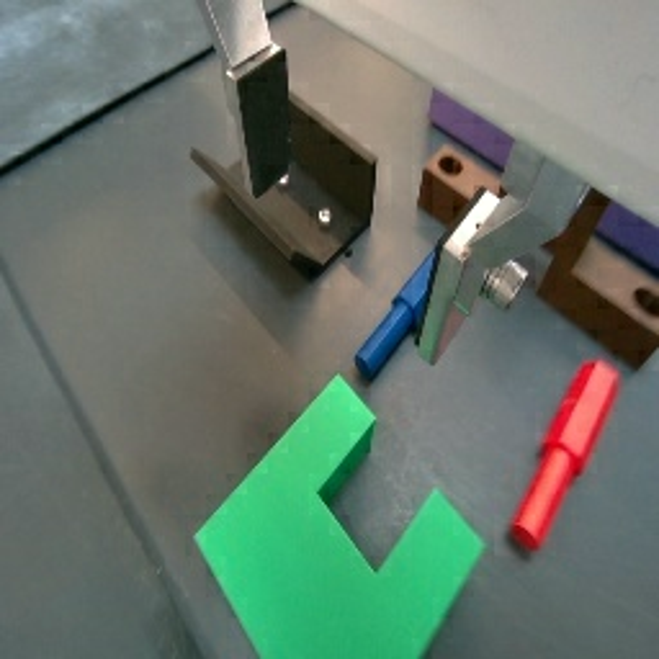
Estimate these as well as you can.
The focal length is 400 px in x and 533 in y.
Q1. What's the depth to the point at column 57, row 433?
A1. Around 0.230m.

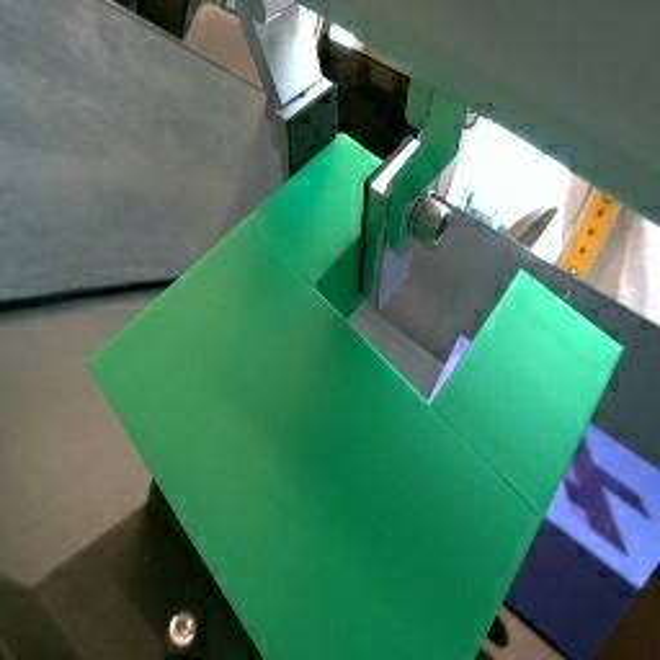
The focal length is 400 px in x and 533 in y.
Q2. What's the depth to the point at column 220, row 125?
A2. Around 0.482m.

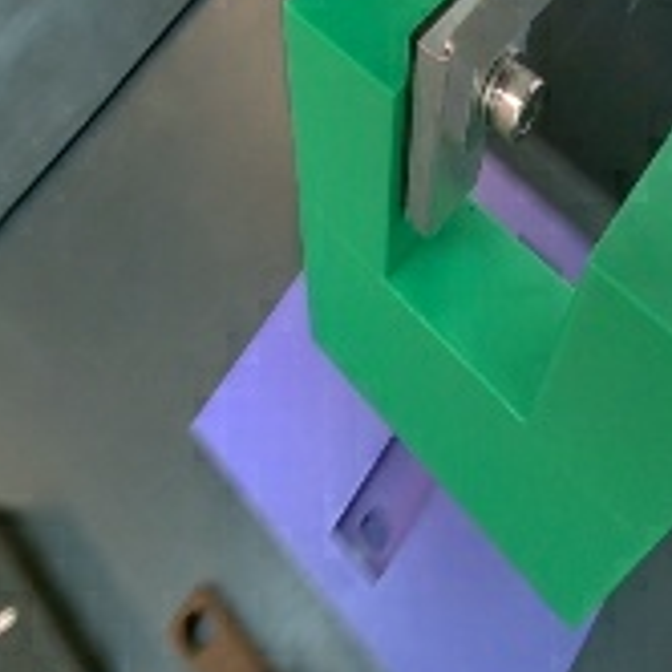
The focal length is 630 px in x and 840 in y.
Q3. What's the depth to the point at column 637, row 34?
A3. Around 0.370m.

